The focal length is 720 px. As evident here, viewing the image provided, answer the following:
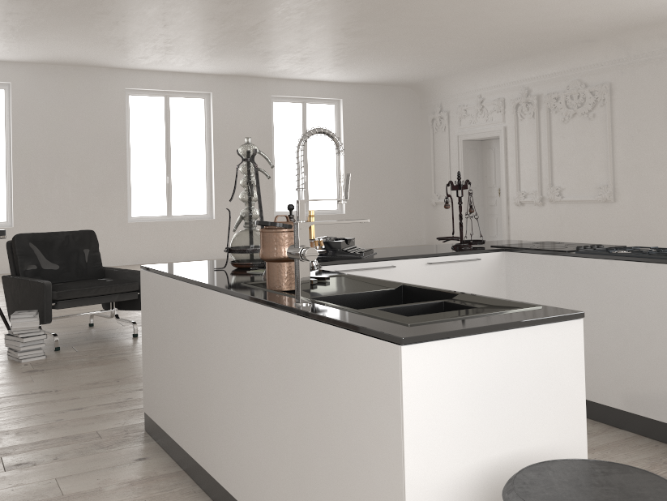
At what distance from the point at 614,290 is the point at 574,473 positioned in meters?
2.22

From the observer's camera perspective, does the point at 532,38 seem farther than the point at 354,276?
Yes

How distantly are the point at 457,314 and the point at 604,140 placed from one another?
11671 millimetres

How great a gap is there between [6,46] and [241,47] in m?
3.81

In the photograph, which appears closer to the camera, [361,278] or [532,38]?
[361,278]

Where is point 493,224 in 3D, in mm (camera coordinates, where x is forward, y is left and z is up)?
(16153, -3609, 600)

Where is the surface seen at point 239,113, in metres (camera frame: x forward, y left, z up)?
(14.93, 1.99, 2.90)

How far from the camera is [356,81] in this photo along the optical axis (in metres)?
16.0

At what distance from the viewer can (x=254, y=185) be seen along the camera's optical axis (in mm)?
3552

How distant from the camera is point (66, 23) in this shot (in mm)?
10007

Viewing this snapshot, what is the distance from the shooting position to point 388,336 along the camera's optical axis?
1.81 m

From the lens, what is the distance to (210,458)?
9.95 ft

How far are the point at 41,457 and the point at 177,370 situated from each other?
33.5 inches

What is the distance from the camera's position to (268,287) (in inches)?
106

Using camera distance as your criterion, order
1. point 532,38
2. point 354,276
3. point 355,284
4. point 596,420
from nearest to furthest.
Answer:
point 355,284, point 354,276, point 596,420, point 532,38

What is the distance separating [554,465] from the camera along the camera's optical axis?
69.6 inches

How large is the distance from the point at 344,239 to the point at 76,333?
3684 mm

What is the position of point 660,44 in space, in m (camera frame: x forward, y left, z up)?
(11.47, -5.35, 3.36)

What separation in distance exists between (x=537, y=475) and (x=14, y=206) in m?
12.9

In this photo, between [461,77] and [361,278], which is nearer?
[361,278]

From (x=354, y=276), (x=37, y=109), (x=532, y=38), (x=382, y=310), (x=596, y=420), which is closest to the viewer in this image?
(x=382, y=310)

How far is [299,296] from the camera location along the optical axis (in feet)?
7.65

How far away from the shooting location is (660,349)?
11.6ft
